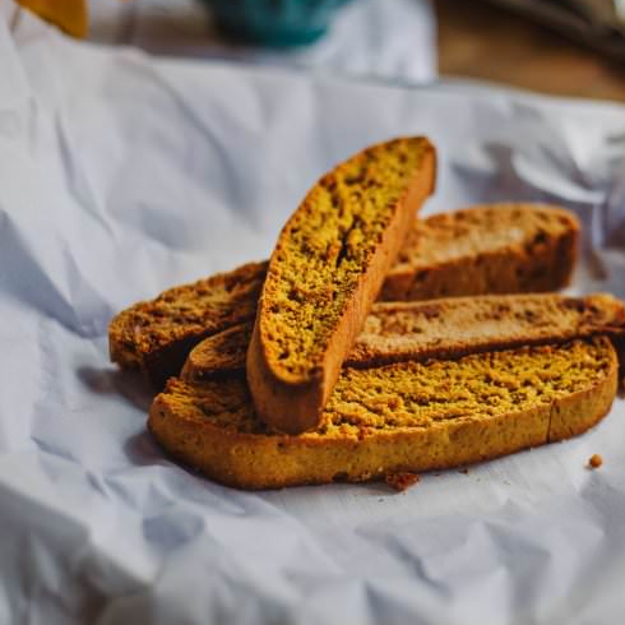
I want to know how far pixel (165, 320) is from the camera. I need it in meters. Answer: around 0.461 m
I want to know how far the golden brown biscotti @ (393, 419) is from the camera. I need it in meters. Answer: around 0.437 m
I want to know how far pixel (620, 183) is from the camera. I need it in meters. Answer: around 0.539 m
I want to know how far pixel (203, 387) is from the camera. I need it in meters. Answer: around 0.440 m
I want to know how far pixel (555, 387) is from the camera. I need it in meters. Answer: around 0.454 m
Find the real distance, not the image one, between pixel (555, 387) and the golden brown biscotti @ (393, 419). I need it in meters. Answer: around 0.046 m
